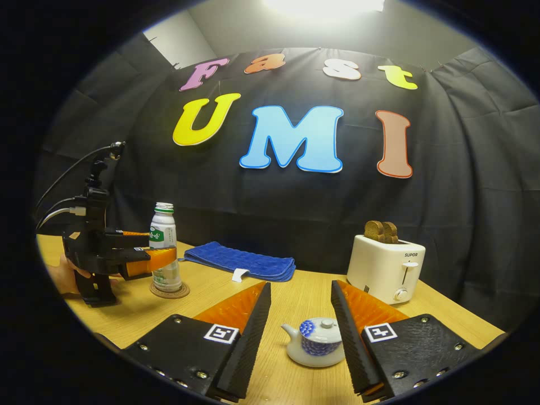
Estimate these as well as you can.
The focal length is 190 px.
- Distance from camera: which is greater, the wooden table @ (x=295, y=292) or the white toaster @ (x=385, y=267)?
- The wooden table
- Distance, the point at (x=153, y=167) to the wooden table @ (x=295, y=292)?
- 80.2 centimetres
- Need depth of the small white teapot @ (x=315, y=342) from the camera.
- 11.6 centimetres
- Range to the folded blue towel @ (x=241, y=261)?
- 52.4 centimetres
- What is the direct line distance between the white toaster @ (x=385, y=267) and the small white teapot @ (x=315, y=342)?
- 24.8 centimetres
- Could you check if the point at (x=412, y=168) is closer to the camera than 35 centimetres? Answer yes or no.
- No
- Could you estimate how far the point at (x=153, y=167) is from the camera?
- 68.8 centimetres
